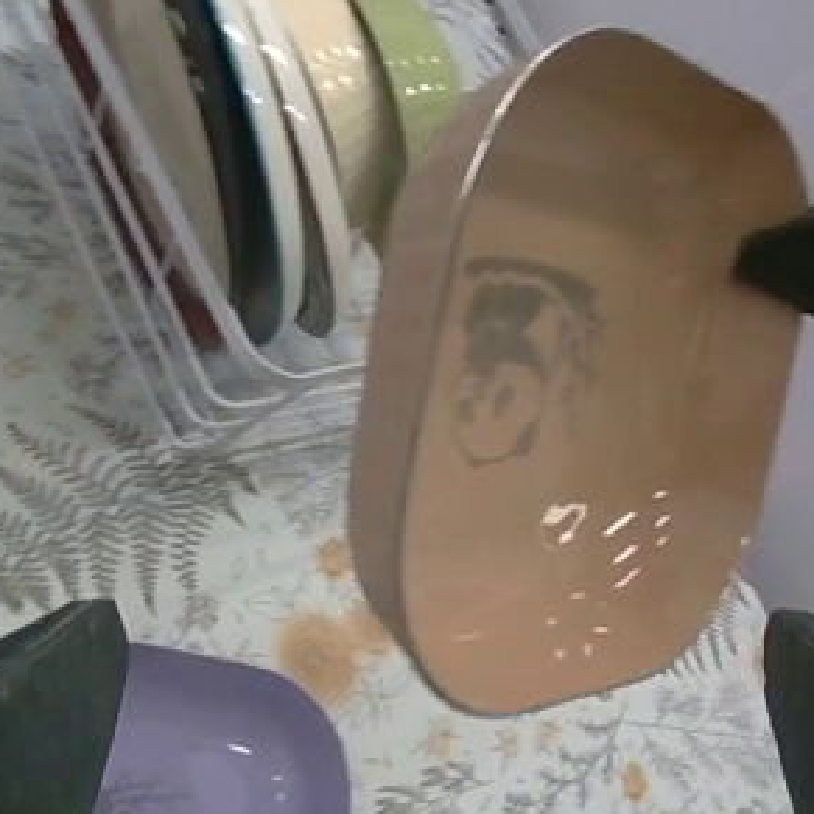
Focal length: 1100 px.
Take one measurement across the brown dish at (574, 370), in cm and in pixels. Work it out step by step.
Real size ~ 14.2 cm
Opposite edges: (513, 710), (641, 37)
Apparent size = sqrt((641 - 513)**2 + (710 - 37)**2) = 685 px
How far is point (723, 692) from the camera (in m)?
0.71
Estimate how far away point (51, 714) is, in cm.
12.4
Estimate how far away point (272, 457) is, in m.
0.55
